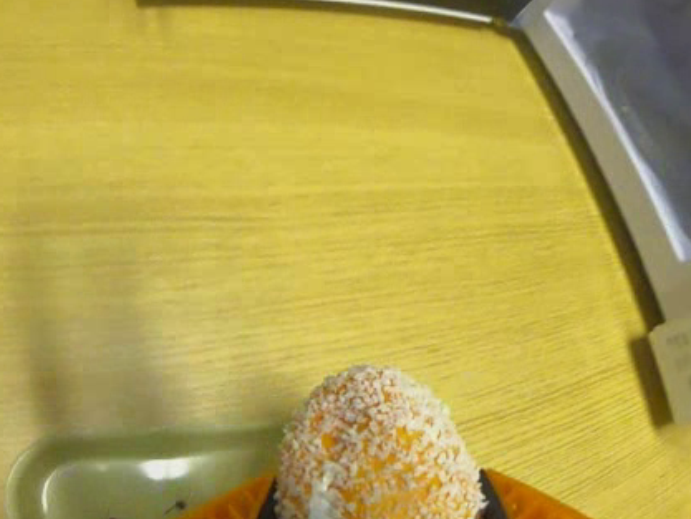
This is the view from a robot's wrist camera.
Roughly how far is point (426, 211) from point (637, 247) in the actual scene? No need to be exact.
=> 18 cm
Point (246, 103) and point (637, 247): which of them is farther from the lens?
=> point (637, 247)
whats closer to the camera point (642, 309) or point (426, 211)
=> point (426, 211)
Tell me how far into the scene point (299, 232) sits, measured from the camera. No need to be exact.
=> 26 cm
